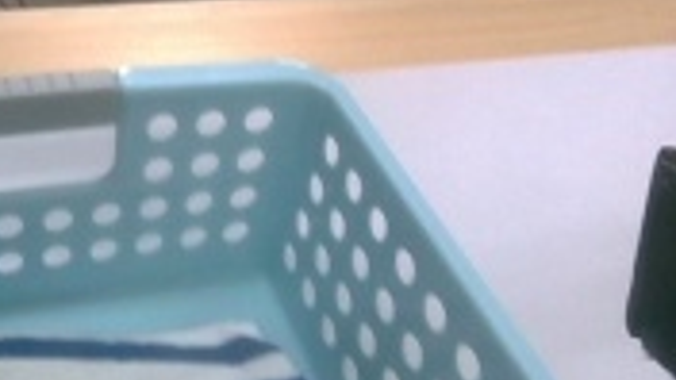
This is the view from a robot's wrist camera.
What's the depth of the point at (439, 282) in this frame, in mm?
210
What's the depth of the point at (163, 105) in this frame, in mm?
233
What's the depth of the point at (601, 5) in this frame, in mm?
576
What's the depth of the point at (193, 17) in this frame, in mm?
446
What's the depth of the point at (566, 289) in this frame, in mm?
338
